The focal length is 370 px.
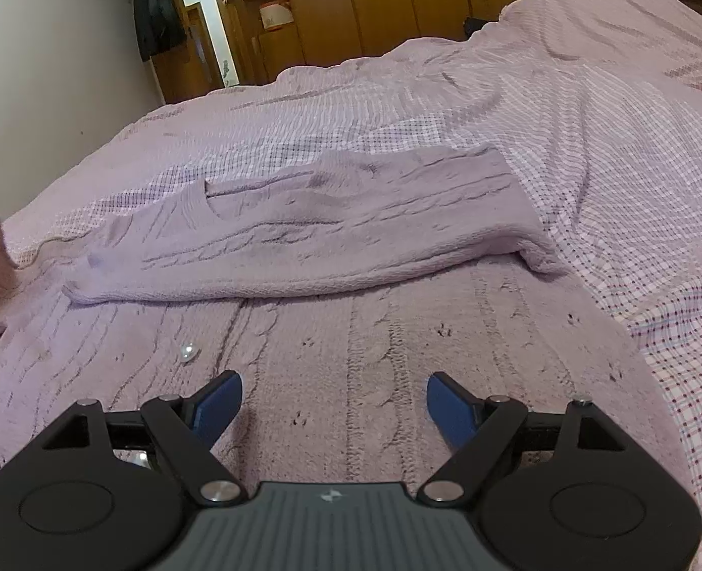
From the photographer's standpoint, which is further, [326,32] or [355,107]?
[326,32]

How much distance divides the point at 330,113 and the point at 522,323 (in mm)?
579

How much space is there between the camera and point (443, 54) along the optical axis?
105.2cm

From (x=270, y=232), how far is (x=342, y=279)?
4.04 inches

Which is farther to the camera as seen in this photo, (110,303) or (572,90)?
(572,90)

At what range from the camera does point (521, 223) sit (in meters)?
0.221

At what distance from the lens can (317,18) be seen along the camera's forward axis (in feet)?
7.218

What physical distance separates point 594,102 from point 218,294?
0.539 meters

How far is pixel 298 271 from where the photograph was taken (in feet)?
0.823

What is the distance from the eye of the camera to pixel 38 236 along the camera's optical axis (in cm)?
46.6

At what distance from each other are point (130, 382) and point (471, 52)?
1108 millimetres

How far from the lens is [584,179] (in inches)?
11.80

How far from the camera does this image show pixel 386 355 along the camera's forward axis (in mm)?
180

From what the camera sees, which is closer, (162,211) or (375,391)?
(375,391)

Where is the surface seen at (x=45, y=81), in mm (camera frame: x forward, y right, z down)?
(1472, -1853, -1271)

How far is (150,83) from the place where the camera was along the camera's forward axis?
2630 millimetres

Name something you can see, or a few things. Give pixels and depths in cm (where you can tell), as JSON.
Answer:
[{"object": "small shiny button", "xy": [188, 352], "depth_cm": 20.3}, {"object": "bed", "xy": [638, 150], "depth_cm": 32.0}, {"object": "lilac cable-knit sweater", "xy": [335, 236]}]

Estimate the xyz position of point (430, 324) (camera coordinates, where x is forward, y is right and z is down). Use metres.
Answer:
(0.190, 0.041, 0.020)
